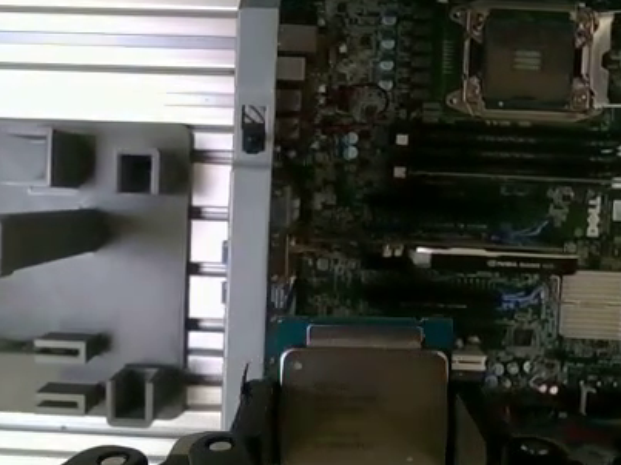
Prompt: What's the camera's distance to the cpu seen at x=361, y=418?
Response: 0.16 m

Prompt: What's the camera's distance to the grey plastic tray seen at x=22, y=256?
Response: 0.31 m

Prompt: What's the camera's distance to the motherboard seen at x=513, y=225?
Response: 0.40 m

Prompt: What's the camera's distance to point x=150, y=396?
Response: 0.39 m

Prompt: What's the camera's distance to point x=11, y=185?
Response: 0.43 m

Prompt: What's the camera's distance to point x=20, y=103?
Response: 0.43 m

